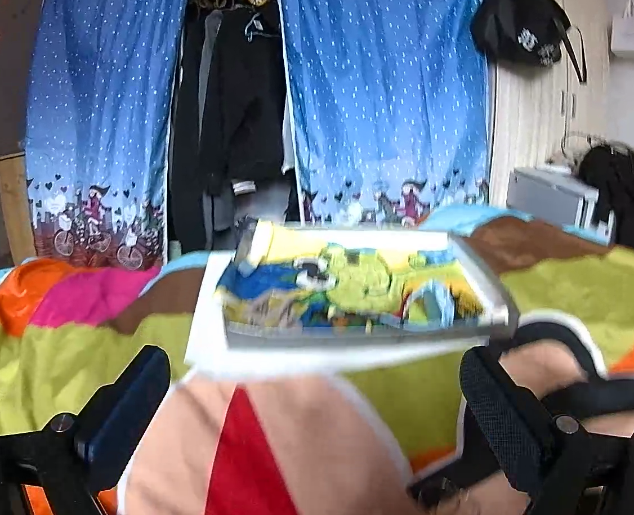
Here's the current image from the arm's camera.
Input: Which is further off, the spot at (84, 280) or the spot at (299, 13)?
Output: the spot at (299, 13)
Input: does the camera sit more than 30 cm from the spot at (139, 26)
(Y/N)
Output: Y
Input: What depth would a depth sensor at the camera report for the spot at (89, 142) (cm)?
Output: 92.8 cm
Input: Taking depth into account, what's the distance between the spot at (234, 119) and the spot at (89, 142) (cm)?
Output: 51.2 cm
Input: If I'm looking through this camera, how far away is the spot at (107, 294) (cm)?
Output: 50.7 cm
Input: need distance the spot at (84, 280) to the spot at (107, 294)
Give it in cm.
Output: 8.5 cm
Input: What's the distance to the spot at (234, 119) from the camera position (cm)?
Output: 97.3 cm
